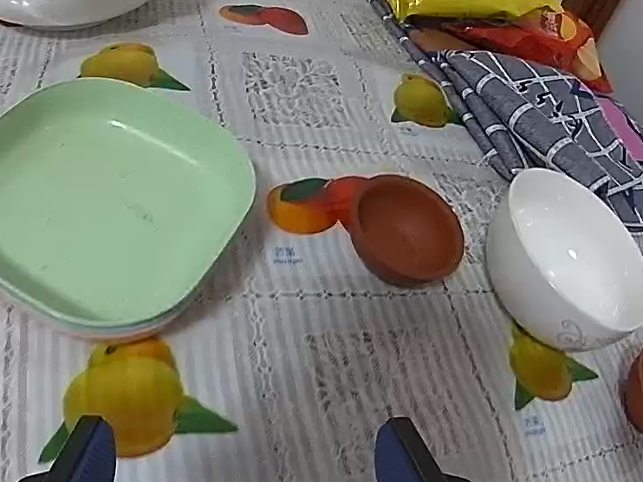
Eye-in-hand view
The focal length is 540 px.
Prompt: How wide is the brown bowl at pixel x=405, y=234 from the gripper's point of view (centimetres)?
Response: approx. 7.0 centimetres

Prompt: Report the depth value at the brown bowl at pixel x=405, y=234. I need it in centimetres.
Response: approx. 31.0 centimetres

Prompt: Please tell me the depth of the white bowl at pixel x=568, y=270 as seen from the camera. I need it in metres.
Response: approx. 0.318 metres

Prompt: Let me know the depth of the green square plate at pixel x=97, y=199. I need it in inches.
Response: approx. 10.7 inches

